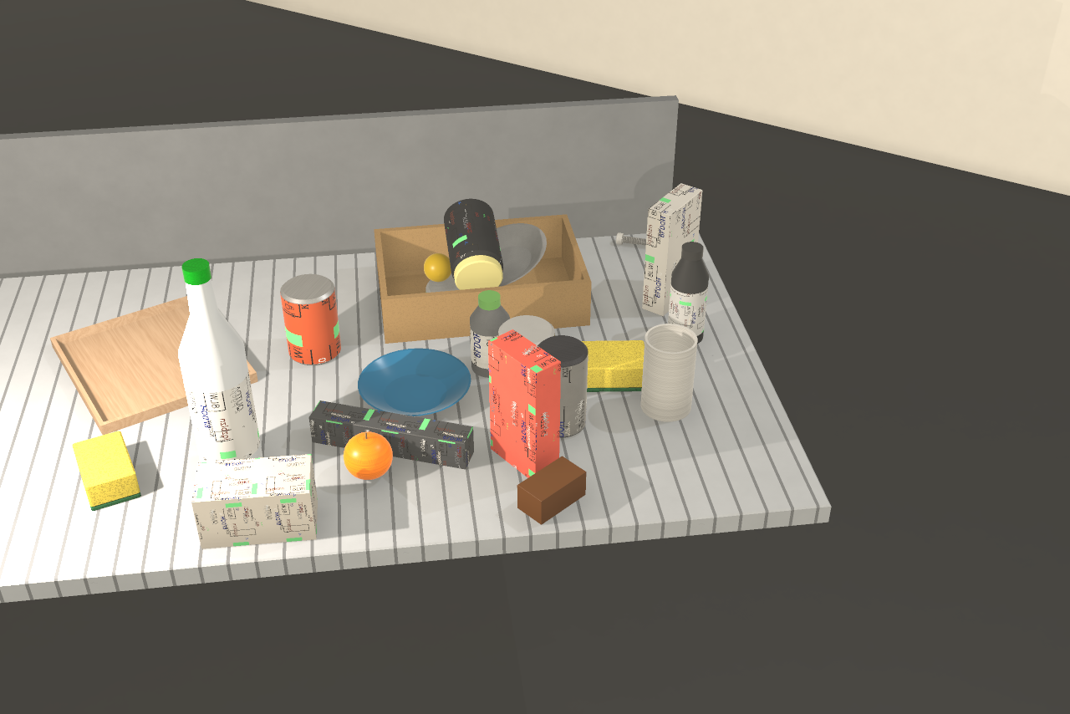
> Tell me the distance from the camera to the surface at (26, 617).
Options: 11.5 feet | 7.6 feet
7.6 feet
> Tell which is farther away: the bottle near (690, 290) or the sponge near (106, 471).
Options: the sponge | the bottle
the bottle
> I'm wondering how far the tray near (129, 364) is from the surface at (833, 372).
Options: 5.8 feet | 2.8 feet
5.8 feet
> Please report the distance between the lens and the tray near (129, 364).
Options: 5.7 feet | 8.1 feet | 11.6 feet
5.7 feet
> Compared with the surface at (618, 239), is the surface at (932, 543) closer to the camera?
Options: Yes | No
No
